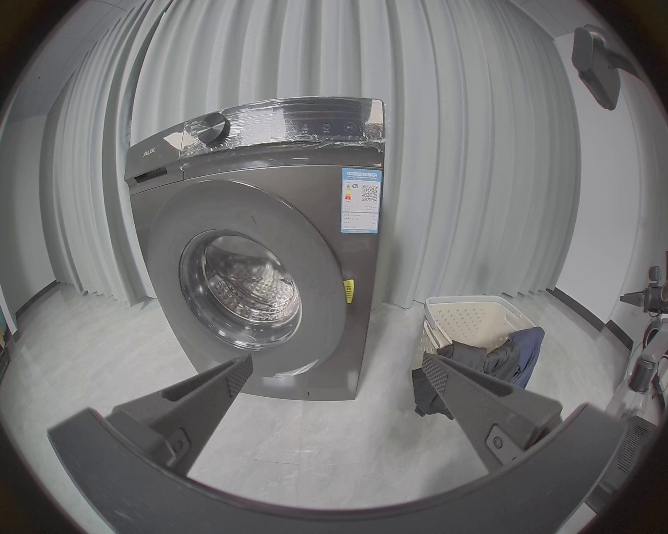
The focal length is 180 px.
- more distant: the machine at (279, 208) or the spot at pixel (490, 331): the spot at pixel (490, 331)
- the spot at pixel (357, 232) range from camera: 12.5 inches
- depth at the spot at pixel (199, 295): 16.1 inches
- the spot at pixel (352, 245) distance from lens: 12.9 inches
- depth order the spot at pixel (373, 401) vs the spot at pixel (371, 357) - farther: the spot at pixel (371, 357)
- Distance (the spot at pixel (373, 401), the machine at (279, 208)): 27.2 inches
- 3D distance between the spot at pixel (490, 331) and the spot at pixel (352, 245): 28.7 inches
